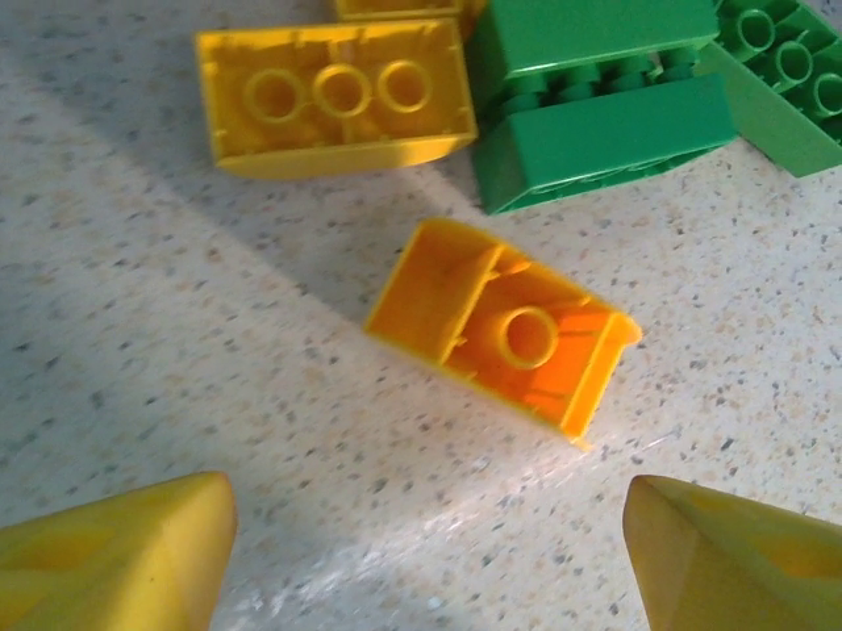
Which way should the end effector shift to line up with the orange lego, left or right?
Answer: For the orange lego, it's right.
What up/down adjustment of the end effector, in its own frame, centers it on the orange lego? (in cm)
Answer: Move 1.9 centimeters up.
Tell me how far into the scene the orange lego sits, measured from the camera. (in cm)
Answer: I'd estimate 11.3 centimeters.
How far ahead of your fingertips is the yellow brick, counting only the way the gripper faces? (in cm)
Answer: Looks like 6.9 centimeters.
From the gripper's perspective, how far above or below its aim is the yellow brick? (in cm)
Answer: That's 6.3 centimeters up, gripper frame.
